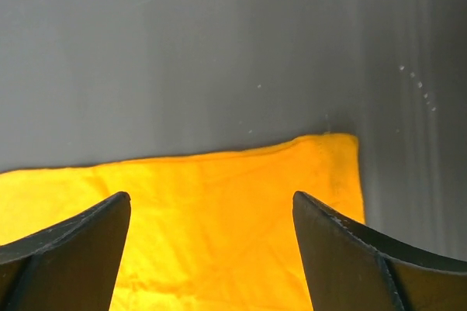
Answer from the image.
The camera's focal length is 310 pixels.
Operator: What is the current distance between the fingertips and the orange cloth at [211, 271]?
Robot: 95 mm
